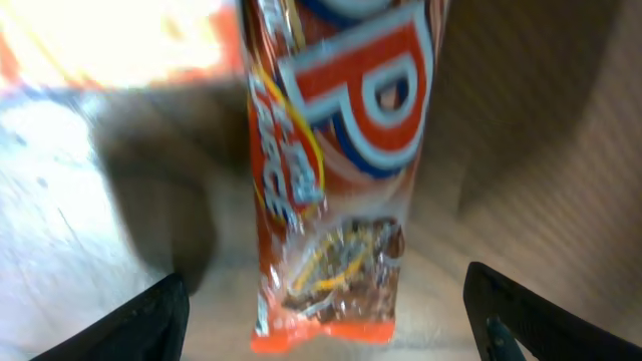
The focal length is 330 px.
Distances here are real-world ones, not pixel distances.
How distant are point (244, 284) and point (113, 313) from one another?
0.126ft

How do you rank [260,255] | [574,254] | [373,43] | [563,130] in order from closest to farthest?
[373,43], [260,255], [563,130], [574,254]

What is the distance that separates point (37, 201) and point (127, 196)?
0.02 m

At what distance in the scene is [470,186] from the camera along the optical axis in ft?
0.35

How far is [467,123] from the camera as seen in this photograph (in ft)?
0.32

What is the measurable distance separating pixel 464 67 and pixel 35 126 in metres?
0.10

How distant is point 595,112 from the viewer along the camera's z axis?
0.11 meters

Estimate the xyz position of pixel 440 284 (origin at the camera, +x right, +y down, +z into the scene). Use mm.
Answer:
(48, 42, 128)

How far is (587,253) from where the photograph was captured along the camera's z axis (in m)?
0.14

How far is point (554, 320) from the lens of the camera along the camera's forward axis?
6.2 cm

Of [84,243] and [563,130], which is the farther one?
[563,130]

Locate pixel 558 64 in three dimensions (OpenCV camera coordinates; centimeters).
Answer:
(7.1, -3.4, 9.5)

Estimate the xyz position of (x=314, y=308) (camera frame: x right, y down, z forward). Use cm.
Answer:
(-0.1, 3.3, 8.3)

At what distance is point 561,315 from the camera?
0.208 ft

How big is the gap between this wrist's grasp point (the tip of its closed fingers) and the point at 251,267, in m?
0.02

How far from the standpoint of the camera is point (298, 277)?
0.257 feet

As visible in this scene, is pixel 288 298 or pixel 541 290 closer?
pixel 288 298

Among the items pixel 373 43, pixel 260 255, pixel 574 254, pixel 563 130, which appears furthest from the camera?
pixel 574 254

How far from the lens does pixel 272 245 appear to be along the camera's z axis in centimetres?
7.5

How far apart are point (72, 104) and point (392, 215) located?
74 mm

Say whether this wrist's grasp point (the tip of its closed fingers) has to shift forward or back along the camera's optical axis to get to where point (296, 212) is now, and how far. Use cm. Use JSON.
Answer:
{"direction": "back", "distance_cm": 2.5}

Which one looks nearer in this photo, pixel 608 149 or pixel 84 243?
pixel 84 243

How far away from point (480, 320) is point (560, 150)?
67 mm

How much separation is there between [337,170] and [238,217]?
3.8 centimetres

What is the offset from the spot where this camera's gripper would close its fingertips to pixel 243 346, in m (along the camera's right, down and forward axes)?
(-0.026, 0.025, 0.020)

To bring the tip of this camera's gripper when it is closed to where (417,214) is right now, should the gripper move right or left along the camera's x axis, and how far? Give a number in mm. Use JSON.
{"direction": "right", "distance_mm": 33}

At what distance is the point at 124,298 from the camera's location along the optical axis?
93mm
